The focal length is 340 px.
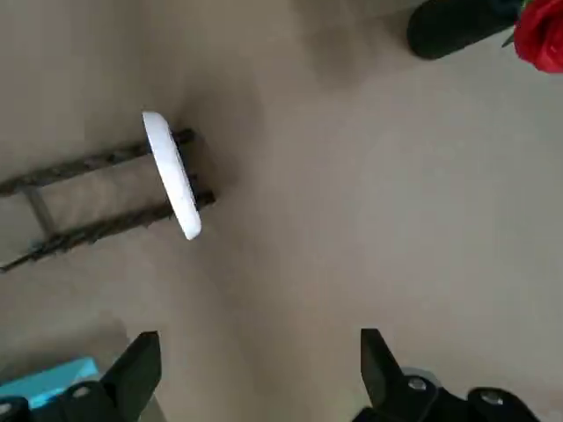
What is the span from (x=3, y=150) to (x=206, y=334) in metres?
0.447

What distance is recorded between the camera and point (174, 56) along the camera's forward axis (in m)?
0.538

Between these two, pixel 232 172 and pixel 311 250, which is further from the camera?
pixel 311 250

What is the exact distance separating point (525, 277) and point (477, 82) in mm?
421

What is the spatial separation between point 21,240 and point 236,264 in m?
0.351

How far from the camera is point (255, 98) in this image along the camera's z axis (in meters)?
0.569

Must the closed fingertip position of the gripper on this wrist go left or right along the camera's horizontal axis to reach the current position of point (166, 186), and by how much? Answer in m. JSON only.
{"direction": "left", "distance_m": 0.126}

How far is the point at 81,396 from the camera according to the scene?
94 millimetres

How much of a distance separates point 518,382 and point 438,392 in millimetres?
902

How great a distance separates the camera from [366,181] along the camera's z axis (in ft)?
2.052

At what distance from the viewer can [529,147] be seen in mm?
665

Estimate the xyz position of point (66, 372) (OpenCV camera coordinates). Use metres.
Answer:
(-0.352, 0.261, 0.550)

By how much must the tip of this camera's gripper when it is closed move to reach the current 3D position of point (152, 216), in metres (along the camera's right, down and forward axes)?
(-0.207, -0.048, 0.409)

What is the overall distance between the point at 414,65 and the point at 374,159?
0.179 metres

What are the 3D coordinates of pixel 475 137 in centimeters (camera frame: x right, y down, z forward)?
(36.7, -14.3, 64.3)

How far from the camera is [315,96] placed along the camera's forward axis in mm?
584

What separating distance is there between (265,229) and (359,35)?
370 millimetres

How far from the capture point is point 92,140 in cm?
54.1

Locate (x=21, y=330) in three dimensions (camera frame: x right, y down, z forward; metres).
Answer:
(-0.445, 0.201, 0.576)

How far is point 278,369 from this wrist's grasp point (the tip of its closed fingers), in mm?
570

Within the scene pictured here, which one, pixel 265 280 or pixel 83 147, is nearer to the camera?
pixel 83 147

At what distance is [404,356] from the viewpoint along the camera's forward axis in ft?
2.316

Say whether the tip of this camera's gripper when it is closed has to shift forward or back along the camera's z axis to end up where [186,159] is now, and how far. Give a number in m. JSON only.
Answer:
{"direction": "forward", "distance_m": 0.414}

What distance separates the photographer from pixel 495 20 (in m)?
0.434
